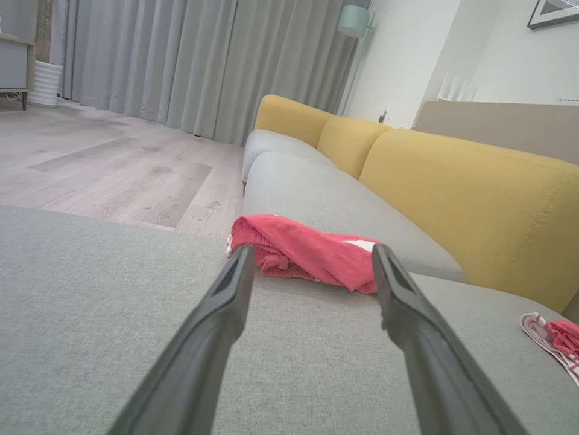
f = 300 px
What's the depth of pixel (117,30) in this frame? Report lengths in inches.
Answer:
Pixel (117,30) sits about 123 in away.
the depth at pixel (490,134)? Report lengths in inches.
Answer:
Around 49 in.
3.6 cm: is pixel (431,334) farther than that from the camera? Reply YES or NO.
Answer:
YES
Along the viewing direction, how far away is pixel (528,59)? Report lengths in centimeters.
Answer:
141 cm, roughly.
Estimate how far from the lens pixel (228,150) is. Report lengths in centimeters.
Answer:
The camera is 314 cm from pixel (228,150).
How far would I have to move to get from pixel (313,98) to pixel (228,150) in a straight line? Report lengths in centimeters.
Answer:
Somewhere around 123 cm.
